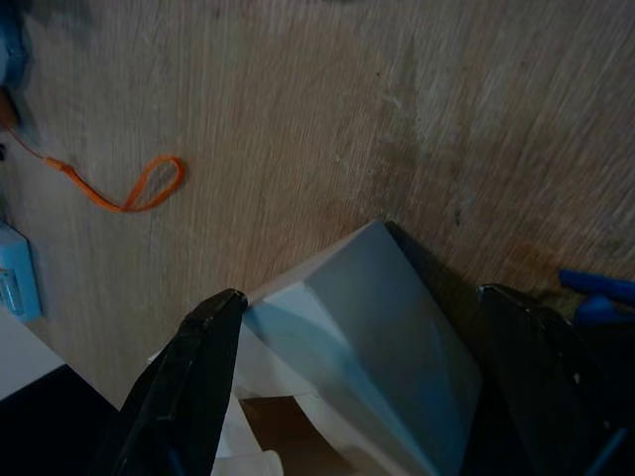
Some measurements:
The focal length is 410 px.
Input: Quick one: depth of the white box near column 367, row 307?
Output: 4.2in
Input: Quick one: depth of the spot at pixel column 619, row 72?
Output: 3.6in
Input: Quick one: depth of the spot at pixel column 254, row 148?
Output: 6.7in
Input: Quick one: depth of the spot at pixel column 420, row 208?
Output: 5.3in
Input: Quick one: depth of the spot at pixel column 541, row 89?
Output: 4.0in
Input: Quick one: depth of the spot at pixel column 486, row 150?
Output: 4.5in
